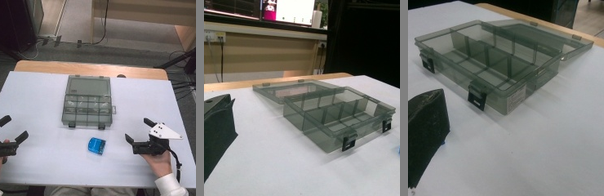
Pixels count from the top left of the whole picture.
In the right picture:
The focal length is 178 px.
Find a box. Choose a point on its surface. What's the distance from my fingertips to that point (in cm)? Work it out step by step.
Where the fingertips would meet: pixel (536, 108), depth ~ 11.2 cm
Box: pixel (493, 61), depth ~ 28.2 cm
Ahead = object depth - fingertip depth = 28.2 - 11.2 = 17.0 cm
Right of the fingertips ~ -5.6 cm
Down from the fingertips ~ -6.4 cm
Total distance = sqrt(ahead**2 + right**2 + down**2) = sqrt(17.0**2 + (-5.6)**2 + (-6.4)**2) = 19.0 cm
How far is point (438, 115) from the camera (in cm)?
7.6
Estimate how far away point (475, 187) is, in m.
0.152
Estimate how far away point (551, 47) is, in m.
0.281
